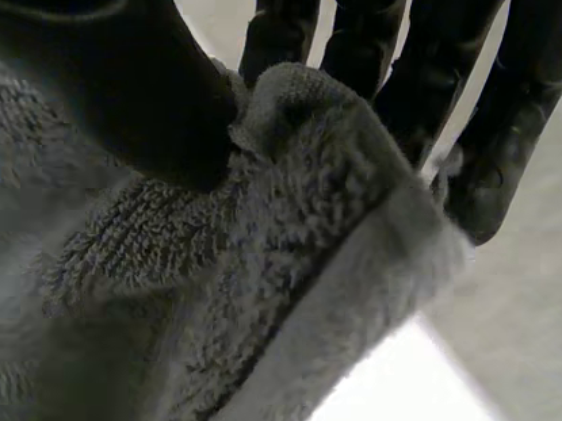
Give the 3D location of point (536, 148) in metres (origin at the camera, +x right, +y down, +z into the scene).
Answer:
(0.302, -0.073, 0.624)

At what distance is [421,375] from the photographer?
0.584 metres

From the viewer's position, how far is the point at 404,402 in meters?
0.518

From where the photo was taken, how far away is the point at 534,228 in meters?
0.624

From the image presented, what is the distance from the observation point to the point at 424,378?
1.914 ft

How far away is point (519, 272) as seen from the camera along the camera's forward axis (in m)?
0.633

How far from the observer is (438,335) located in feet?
2.243

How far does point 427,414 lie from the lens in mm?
531

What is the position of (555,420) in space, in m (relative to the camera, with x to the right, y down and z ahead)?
(0.328, 0.250, 0.606)

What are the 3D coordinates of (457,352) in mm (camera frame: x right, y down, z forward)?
(228, 184, 671)

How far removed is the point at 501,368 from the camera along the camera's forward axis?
64.2 cm

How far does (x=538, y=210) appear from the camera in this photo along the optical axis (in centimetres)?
62.2
